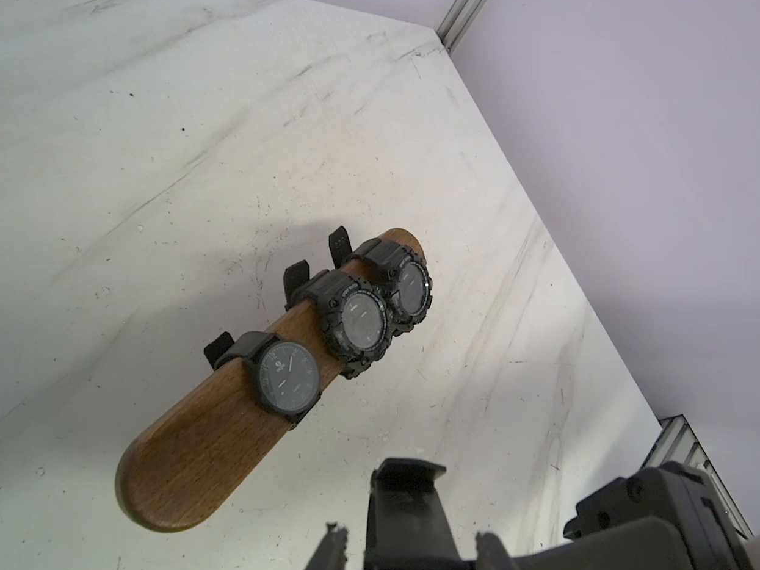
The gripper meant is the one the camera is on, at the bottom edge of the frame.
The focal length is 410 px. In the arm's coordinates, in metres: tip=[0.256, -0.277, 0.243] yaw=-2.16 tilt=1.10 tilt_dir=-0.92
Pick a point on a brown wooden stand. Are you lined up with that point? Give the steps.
Brown wooden stand: at (198, 452)
Spot straight below the gripper: (408, 557)
Error right in the picture ≈ -0.037 m
Error up in the picture ≈ 0.048 m
Picture right, in the arm's axes = (cos(yaw), sin(yaw)) = (cos(-2.16), sin(-2.16)) = (-0.556, -0.831)
Picture up, in the arm's axes = (-sin(yaw), cos(yaw)) = (0.831, -0.556)
Move = error right · picture right + error up · picture up = -0.037 · (-0.556, -0.831) + 0.048 · (0.831, -0.556) = (0.060, 0.004) m
Goal = tip + move = (0.256, -0.277) + (0.060, 0.004) = (0.316, -0.273) m
Distance to move = √(0.060² + 0.004²) = 0.060 m
Lined up (within 0.02 m)? 0.060 ≥ 0.02, so no
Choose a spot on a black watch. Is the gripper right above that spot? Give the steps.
Black watch: at (284, 365)
Spot straight below the gripper: (408, 557)
Error right in the picture ≈ -0.005 m
Error up in the picture ≈ 0.096 m
Picture right, in the arm's axes = (cos(yaw), sin(yaw)) = (cos(-2.16), sin(-2.16)) = (-0.556, -0.831)
Picture up, in the arm's axes = (-sin(yaw), cos(yaw)) = (0.831, -0.556)
Move = error right · picture right + error up · picture up = -0.005 · (-0.556, -0.831) + 0.096 · (0.831, -0.556) = (0.083, -0.049) m
Goal = tip + move = (0.256, -0.277) + (0.083, -0.049) = (0.339, -0.326) m
Distance to move = √(0.083² + (-0.049)²) = 0.096 m
Lined up (within 0.02 m)? 0.096 ≥ 0.02, so no
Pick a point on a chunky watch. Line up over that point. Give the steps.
Chunky watch: at (406, 284)
Spot straight below the gripper: (408, 557)
Error right in the picture ≈ 0.071 m
Error up in the picture ≈ 0.173 m
Picture right, in the arm's axes = (cos(yaw), sin(yaw)) = (cos(-2.16), sin(-2.16)) = (-0.556, -0.831)
Picture up, in the arm's axes = (-sin(yaw), cos(yaw)) = (0.831, -0.556)
Move = error right · picture right + error up · picture up = 0.071 · (-0.556, -0.831) + 0.173 · (0.831, -0.556) = (0.104, -0.155) m
Goal = tip + move = (0.256, -0.277) + (0.104, -0.155) = (0.360, -0.432) m
Distance to move = √(0.104² + (-0.155)²) = 0.187 m
Lined up before the move (within 0.02 m)? 0.187 ≥ 0.02, so no
